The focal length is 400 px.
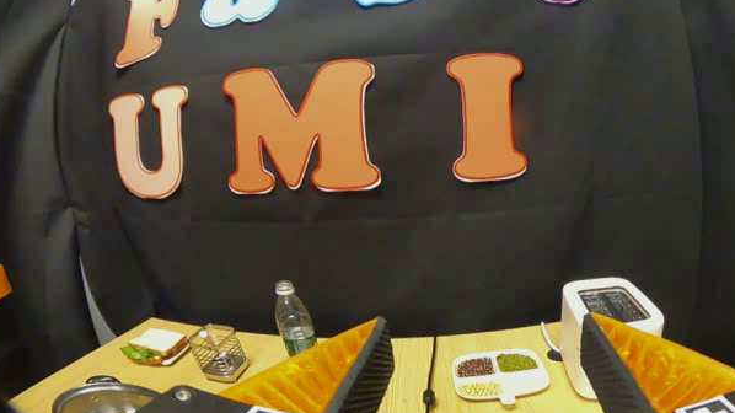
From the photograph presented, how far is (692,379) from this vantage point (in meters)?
0.07

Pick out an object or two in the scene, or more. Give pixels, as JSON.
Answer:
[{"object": "white toaster", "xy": [610, 311]}, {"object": "sandwich", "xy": [156, 346]}, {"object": "pot", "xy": [103, 409]}]

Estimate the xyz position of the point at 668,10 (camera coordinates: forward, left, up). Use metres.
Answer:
(0.666, -0.740, 0.560)

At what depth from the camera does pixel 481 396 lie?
0.55 metres

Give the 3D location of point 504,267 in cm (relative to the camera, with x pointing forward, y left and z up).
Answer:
(85.5, -30.4, -16.4)

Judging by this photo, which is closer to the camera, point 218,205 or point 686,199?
point 686,199

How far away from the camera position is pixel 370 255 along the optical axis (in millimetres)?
908

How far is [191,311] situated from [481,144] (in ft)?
3.05

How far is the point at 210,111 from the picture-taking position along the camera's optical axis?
0.91m

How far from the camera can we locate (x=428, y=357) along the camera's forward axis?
73.2 cm

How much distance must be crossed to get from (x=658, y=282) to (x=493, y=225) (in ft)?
1.47

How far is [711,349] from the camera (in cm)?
63.5

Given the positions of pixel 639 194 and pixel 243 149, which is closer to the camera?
pixel 639 194

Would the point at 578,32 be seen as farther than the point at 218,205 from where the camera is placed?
No

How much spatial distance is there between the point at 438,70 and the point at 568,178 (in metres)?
0.41

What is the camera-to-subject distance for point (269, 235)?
3.120 feet

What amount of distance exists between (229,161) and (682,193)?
1099mm

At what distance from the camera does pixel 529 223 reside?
2.724ft
